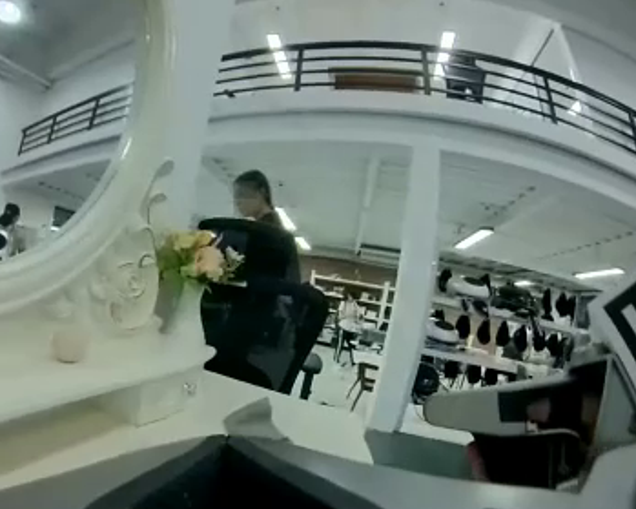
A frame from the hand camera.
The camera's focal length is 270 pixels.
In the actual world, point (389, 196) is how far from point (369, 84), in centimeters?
146.9 centimeters.

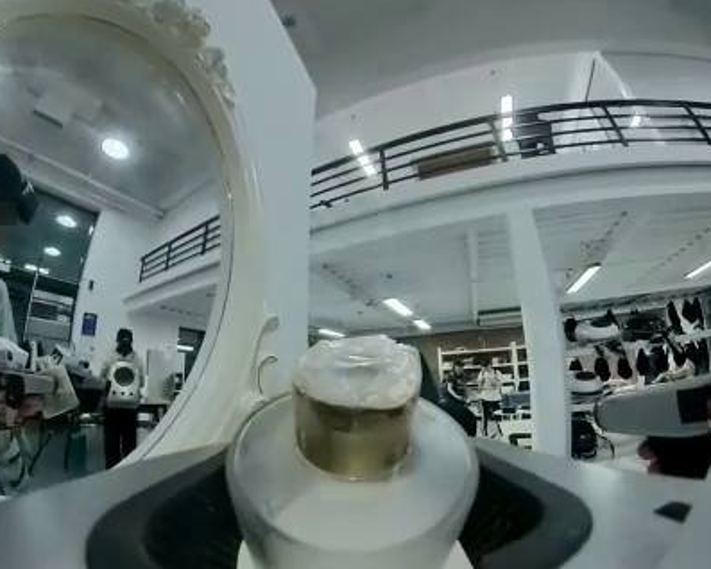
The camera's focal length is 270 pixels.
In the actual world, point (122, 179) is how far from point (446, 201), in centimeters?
530.6 centimeters.

